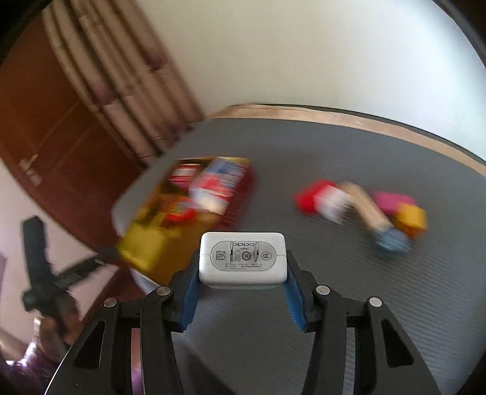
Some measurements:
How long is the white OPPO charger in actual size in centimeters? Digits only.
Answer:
4.8
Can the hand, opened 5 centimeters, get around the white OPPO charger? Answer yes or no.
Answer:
Yes
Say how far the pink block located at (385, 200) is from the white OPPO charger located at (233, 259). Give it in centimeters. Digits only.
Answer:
23.6
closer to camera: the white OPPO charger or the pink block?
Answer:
white OPPO charger
